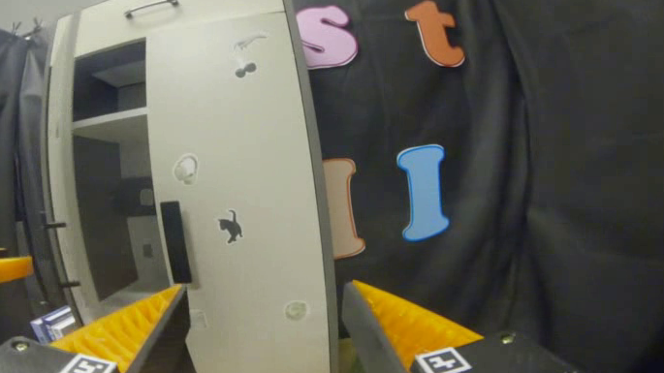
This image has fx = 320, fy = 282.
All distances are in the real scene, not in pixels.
The distance from pixel (470,132) to pixel (275,106) is 28.5 inches.
The estimated depth of pixel (473,193) from the camera is 36.5 inches.
The depth of pixel (470,132) is 36.6 inches.
From the viewpoint of this photo, pixel (275,106) is 18.0 inches away.
Pixel (296,136) has a depth from the camera of 18.2 inches.
